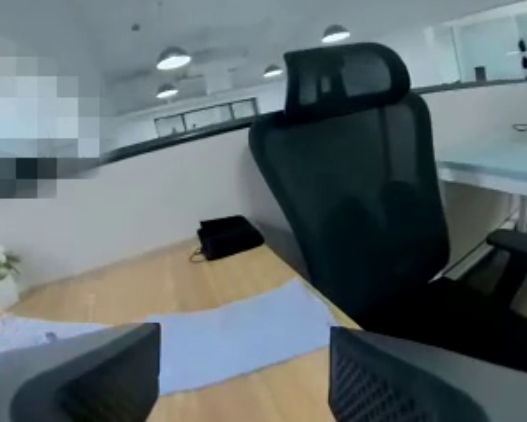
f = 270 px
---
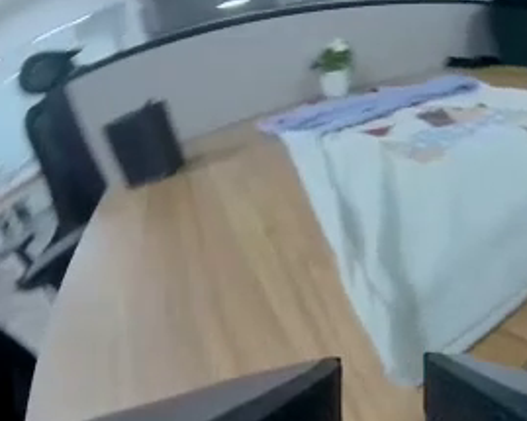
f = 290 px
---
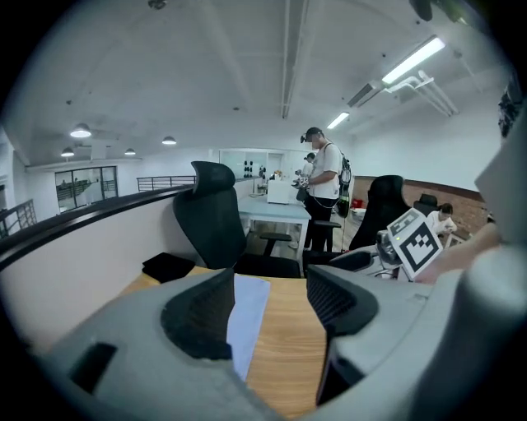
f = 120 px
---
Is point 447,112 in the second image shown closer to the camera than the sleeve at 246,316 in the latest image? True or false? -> False
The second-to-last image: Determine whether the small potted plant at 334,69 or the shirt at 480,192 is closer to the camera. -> shirt
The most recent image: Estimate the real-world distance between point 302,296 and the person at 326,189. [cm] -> 125.5
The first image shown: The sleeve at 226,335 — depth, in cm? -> 31.6
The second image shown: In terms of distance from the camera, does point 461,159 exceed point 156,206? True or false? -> False
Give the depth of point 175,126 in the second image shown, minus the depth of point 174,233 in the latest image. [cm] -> 26.4
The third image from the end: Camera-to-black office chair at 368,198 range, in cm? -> 63.0
